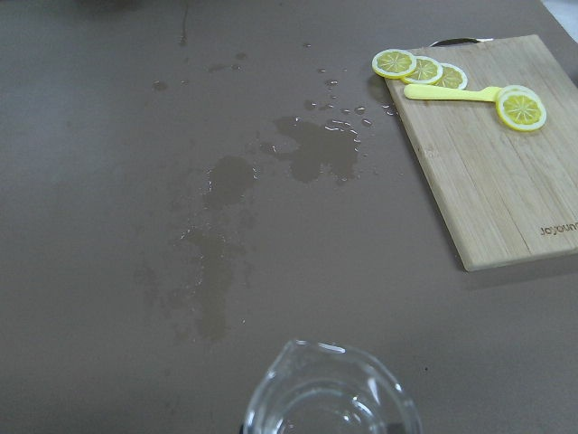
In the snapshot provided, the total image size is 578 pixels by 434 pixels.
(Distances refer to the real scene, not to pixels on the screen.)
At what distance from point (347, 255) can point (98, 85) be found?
41.2 cm

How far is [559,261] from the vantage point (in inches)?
17.09

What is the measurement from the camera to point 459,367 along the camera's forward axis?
0.379 meters

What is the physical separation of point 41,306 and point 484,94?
55.7 centimetres

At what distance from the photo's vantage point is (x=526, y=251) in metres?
0.421

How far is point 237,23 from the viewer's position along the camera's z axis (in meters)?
0.644

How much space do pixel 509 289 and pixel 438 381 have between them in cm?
12.3

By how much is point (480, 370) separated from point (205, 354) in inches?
9.86

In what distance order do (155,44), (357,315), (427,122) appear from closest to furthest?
(357,315) → (427,122) → (155,44)

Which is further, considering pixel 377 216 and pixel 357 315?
pixel 377 216

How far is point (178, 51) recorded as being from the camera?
60.9 centimetres

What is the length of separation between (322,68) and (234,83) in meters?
0.127

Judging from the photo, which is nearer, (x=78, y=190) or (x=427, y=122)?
(x=78, y=190)

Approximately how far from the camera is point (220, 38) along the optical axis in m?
0.625

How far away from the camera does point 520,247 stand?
424 mm

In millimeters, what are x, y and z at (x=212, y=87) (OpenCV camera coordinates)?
(-106, -175, 570)

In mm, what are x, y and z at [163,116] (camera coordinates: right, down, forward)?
(-164, -129, 542)

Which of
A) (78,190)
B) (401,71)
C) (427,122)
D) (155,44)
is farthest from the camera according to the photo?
(155,44)

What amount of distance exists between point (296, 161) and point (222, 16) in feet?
1.014

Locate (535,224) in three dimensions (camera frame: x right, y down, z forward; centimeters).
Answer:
(25.7, 0.9, 43.8)

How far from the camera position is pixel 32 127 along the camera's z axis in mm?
531

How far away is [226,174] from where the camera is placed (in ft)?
1.617

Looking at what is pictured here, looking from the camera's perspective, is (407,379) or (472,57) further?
(472,57)
